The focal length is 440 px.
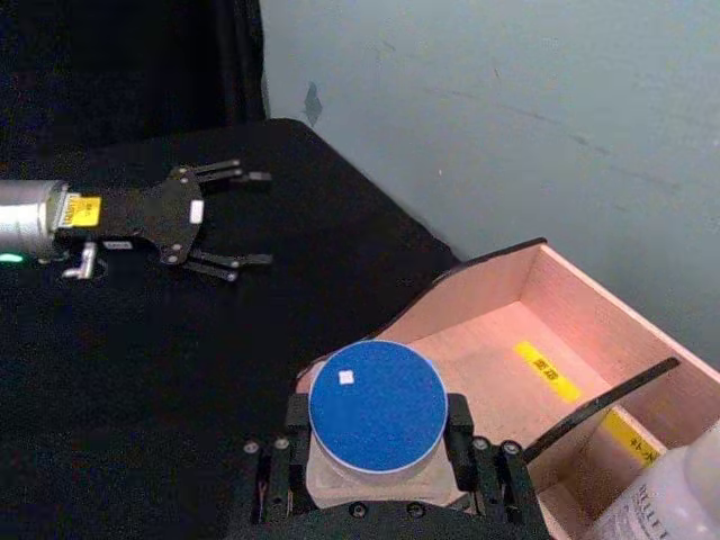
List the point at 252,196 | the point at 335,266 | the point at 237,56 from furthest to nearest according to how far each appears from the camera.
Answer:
1. the point at 237,56
2. the point at 252,196
3. the point at 335,266

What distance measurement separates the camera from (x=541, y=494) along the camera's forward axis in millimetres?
270

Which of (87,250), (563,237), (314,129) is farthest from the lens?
(314,129)

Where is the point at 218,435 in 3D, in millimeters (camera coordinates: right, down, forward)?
(-106, 127, 338)

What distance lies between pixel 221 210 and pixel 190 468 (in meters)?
0.347

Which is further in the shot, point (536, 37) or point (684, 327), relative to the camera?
point (536, 37)

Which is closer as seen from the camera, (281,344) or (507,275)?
(507,275)

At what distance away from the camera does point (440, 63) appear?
45.2cm

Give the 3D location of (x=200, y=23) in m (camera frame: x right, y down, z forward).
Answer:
(-0.281, -0.444, 0.788)

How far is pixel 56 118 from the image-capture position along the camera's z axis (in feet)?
2.407

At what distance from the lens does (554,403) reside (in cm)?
27.1

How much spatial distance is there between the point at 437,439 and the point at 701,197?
26.3cm

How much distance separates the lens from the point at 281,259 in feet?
1.656

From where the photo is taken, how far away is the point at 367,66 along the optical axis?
1.879 feet

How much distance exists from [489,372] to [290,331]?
20.1 centimetres

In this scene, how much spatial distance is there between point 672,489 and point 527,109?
0.313m

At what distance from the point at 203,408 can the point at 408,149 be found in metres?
0.377

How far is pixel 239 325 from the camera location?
1.395 feet

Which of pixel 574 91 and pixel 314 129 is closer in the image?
pixel 574 91

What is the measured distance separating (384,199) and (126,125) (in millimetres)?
523

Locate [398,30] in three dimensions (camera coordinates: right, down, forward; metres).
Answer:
(0.047, -0.268, 0.493)

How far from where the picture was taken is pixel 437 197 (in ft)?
1.737

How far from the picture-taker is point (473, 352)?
300 millimetres
